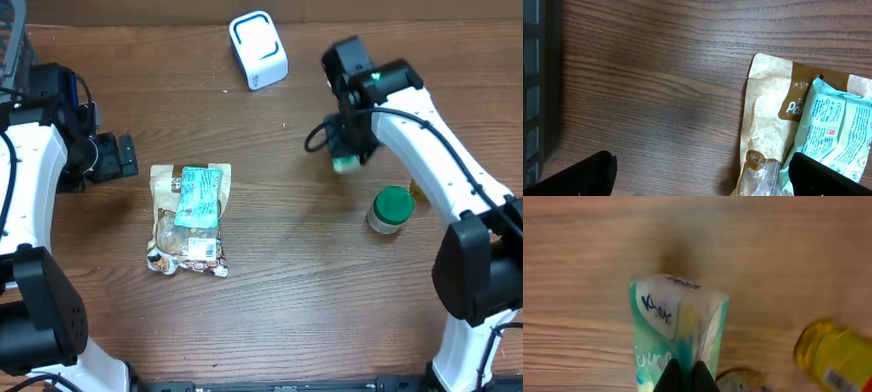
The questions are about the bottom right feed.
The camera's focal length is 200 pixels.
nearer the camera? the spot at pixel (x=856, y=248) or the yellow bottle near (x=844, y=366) The yellow bottle near (x=844, y=366)
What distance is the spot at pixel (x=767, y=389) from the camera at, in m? 0.19 meters
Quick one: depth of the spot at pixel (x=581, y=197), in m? 0.17 meters
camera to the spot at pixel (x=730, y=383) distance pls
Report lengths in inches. 8 inches
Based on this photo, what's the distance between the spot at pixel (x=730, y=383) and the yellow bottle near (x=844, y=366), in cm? 10 centimeters
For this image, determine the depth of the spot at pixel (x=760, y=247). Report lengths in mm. 193 millimeters
